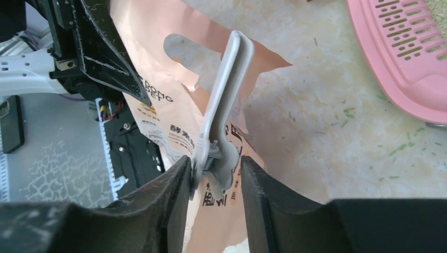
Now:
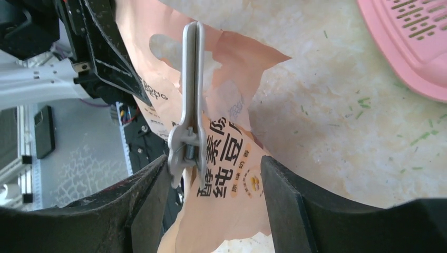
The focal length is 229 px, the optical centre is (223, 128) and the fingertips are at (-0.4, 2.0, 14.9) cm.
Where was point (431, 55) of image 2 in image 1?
[417, 76]
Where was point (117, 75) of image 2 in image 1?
[109, 73]
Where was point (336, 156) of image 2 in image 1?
[321, 163]
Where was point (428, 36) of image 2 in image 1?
[414, 56]
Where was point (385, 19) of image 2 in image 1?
[376, 35]
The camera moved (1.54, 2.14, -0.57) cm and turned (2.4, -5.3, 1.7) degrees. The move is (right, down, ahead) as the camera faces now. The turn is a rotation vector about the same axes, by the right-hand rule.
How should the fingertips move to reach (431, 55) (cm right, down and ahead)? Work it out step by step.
Match in image 1: (417, 76)
Lens distortion: small
Corrected for the turn = (417, 76) rotated by (-2.4, 5.3, -1.7) degrees = (453, 75)
Parallax in x = 453 - 431 = 22 px
Pixels from centre = 453 - 223 = 230 px
Depth = (focal length * move right - pixels from centre * move ahead) / parallax = (229 * 1.54 - 230 * (-0.57)) / 22 = (352.66 - (-131.1)) / 22 = 483.76 / 22 = 22.0 cm
Right of the camera ~ 20.3 cm
Down from the camera ~ -7.1 cm
Offset = (right, down, depth) - fingertips = (20.3, -7.1, 22.0) - (-0.4, 2.0, 14.9) = (20.7, -9.1, 7.1) cm
Between the fingers? no
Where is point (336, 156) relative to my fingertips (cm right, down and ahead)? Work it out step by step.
Match in image 1: (321, 163)
Lens distortion: small
Corrected for the turn = (321, 163) rotated by (-2.4, 5.3, -1.7) degrees = (349, 171)
Parallax in y = 171 - 156 = 15 px
Pixels from centre = 171 - 128 = 43 px
Depth = (focal length * move down - pixels from centre * move ahead) / parallax = (229 * 2.14 - 43 * (-0.57)) / 15 = (490.06 - (-24.51)) / 15 = 514.57 / 15 = 34.3 cm
Right of the camera ~ 17.1 cm
Down from the camera ~ 4.3 cm
Offset = (right, down, depth) - fingertips = (17.1, 4.3, 34.3) - (-0.4, 2.0, 14.9) = (17.5, 2.3, 19.4) cm
Between the fingers? no
